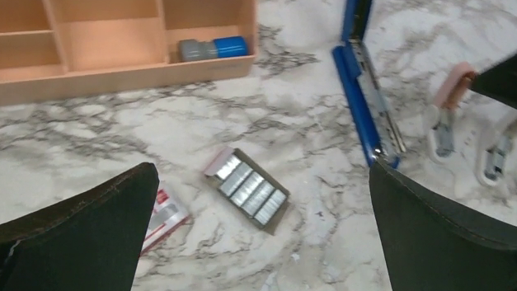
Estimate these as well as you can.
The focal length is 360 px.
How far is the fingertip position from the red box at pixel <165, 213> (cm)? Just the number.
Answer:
18.1
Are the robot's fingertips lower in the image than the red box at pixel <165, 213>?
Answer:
no
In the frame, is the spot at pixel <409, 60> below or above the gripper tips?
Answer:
above
